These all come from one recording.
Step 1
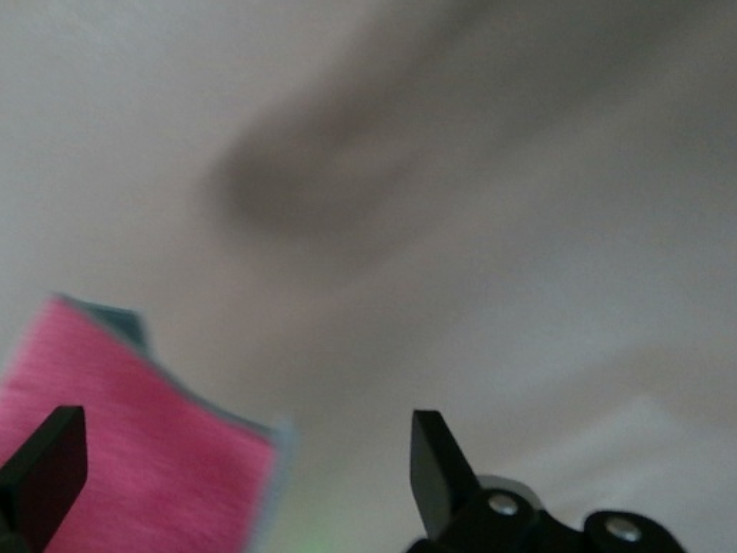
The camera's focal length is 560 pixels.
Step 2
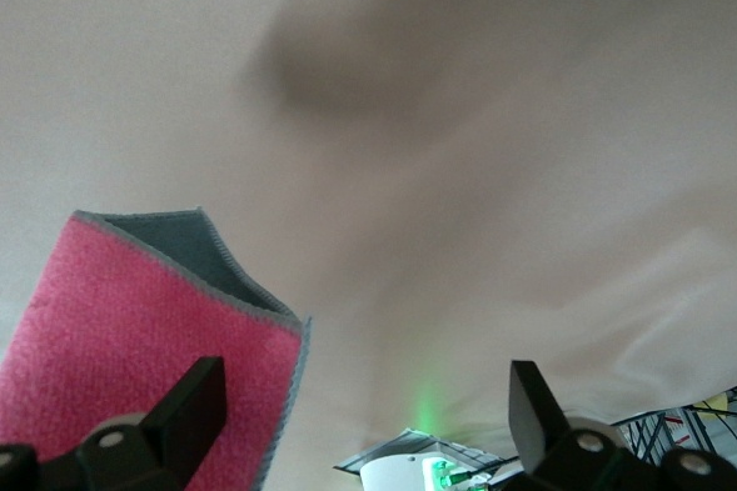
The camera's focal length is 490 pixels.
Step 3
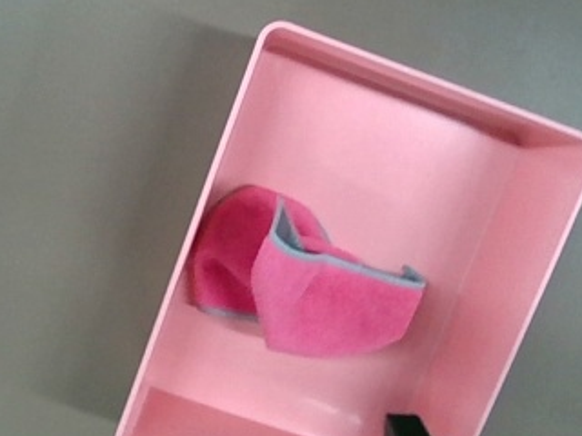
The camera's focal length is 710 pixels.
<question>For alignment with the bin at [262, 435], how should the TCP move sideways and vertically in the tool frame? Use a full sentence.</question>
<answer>Lining up the fingers on the bin at [262, 435] means moving them 2 in to the right and 8 in down.</answer>
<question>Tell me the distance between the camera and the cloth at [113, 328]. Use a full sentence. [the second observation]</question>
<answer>The depth at the cloth at [113, 328] is 7 in.</answer>
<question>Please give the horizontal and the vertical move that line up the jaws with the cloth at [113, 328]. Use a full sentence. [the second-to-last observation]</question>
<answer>Pointing the fingers straight at the cloth at [113, 328] calls for a shift of 4 in to the left and 0 in up.</answer>
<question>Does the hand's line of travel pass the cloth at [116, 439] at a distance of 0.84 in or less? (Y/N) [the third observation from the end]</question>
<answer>N.</answer>
